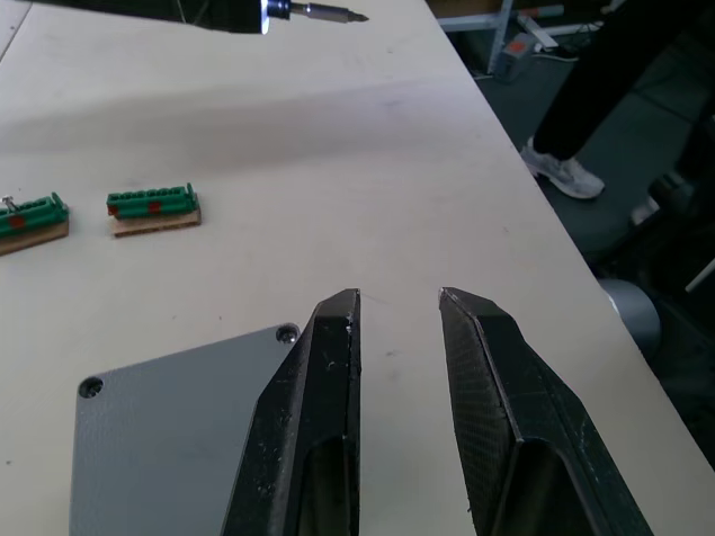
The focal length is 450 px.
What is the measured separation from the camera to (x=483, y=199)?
28.5cm

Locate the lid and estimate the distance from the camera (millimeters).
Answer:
[166,444], 135 millimeters

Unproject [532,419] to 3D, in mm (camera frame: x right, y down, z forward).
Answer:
(24, 21, 60)

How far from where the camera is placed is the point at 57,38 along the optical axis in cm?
39.7

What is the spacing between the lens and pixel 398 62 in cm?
38.4

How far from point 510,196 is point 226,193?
18.3 centimetres

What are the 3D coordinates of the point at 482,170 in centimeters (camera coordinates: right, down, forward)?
(8.5, -6.7, 30.2)

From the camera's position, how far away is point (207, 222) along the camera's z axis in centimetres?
26.5

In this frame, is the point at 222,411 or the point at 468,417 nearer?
the point at 468,417

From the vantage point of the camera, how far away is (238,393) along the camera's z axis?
14.5cm

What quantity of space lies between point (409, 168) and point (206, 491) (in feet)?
0.763

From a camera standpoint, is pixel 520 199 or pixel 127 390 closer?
pixel 127 390

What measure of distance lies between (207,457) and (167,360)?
0.038 meters

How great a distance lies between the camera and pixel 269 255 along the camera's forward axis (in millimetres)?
252

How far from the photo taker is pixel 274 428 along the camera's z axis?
6.2cm

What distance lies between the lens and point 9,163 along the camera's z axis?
0.966 ft

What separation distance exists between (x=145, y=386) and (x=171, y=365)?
0.010 m

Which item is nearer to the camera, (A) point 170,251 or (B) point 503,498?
(B) point 503,498
